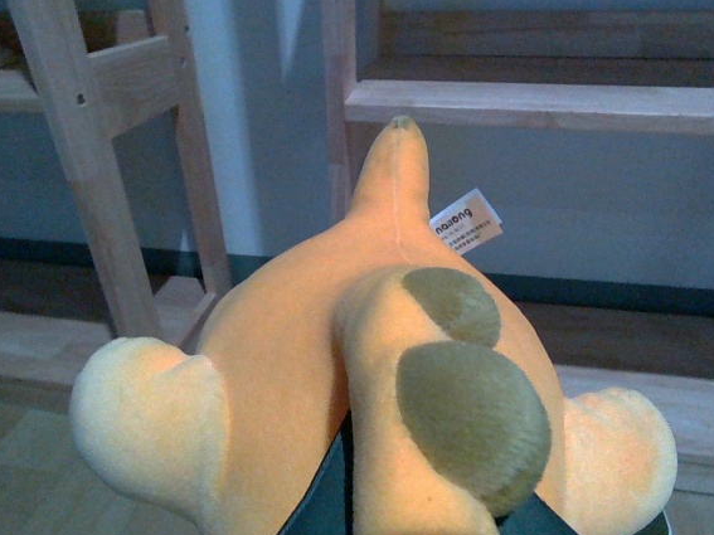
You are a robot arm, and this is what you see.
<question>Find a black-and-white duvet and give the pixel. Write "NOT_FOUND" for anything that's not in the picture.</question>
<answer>NOT_FOUND</answer>
